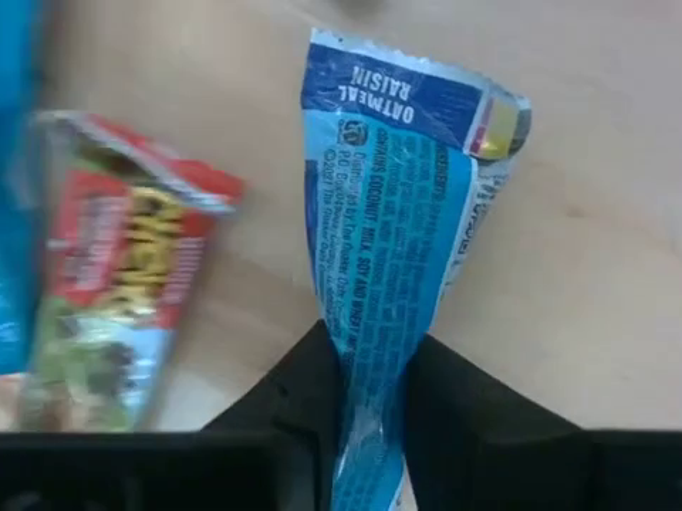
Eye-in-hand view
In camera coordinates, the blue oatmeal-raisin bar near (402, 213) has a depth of 3.2 inches.
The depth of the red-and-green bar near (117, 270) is 3.9 inches.
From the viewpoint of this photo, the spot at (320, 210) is 3.3 inches away.
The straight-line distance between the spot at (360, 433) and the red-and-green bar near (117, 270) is 2.5 inches.
